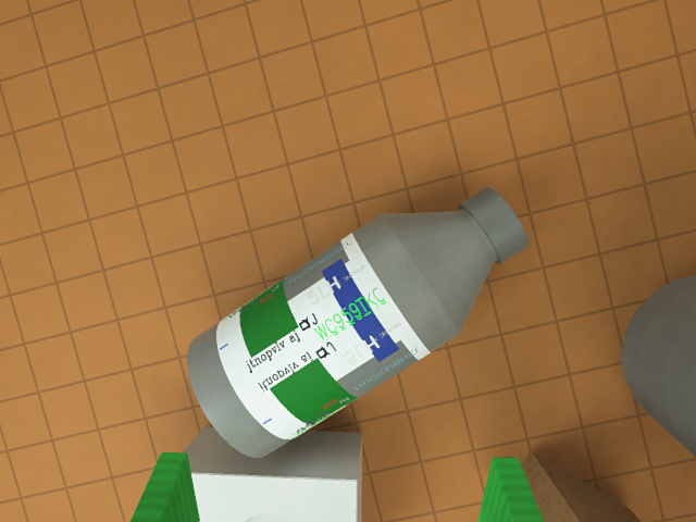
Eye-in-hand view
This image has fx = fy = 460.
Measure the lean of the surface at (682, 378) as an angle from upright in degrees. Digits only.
5
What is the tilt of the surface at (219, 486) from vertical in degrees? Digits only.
90
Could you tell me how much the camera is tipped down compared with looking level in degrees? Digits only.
85
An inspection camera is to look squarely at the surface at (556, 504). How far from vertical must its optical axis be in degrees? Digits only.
90
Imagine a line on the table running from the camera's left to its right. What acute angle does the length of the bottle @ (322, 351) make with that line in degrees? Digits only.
34
